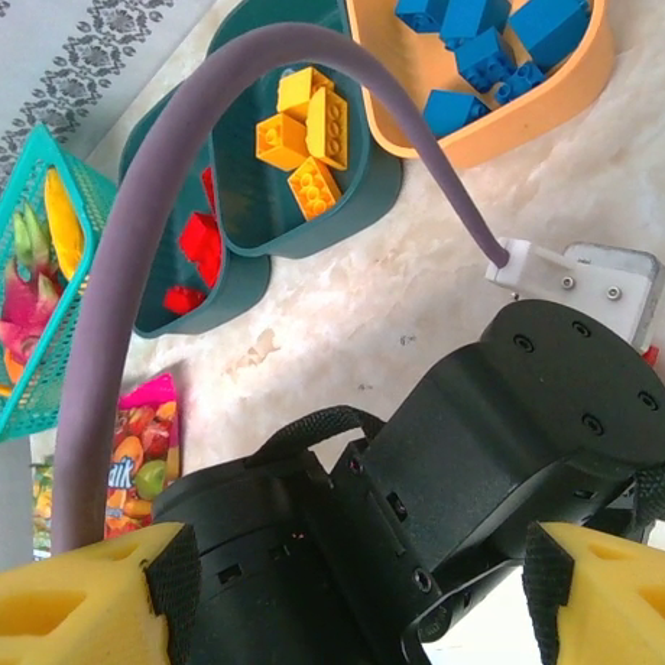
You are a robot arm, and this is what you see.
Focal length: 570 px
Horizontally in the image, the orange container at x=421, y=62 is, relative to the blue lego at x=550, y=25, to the left.
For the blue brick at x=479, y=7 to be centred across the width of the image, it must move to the left.
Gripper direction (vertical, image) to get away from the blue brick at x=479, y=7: down.
